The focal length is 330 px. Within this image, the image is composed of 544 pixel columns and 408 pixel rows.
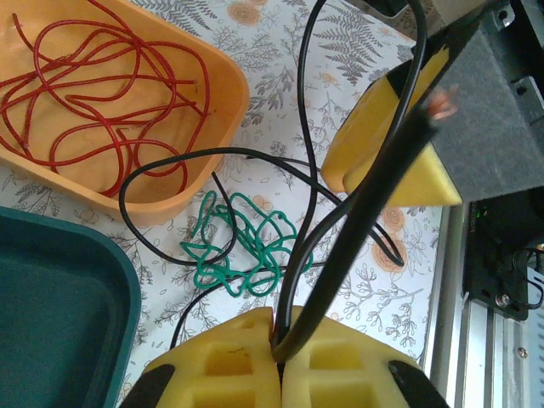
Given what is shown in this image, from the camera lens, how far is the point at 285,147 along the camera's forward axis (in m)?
0.340

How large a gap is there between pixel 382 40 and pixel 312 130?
214 millimetres

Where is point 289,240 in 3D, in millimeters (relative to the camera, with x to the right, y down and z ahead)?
(13, 32, 299)

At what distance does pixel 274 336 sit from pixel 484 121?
9.5 cm

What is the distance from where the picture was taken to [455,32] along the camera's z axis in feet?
0.416

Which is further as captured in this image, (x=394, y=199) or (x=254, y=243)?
(x=254, y=243)

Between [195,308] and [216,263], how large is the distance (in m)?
0.039

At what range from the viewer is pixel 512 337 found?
12.90 inches

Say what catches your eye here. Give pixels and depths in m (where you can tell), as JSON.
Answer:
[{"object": "green cable", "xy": [246, 246]}, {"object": "black cable", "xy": [213, 151]}, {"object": "orange tray", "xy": [223, 102], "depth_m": 0.303}, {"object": "red cable", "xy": [102, 93]}, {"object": "teal tray", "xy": [59, 297], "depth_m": 0.228}]

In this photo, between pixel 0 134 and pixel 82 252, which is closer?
pixel 82 252

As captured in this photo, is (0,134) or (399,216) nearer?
(0,134)

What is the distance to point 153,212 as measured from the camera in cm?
21.4

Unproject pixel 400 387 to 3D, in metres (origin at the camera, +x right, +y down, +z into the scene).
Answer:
(0.021, 0.031, 0.056)

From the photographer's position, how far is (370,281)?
30.7cm

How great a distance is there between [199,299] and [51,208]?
133 mm

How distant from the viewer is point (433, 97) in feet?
0.346

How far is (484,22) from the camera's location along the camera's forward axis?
0.352 feet

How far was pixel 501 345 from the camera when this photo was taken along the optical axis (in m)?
0.321
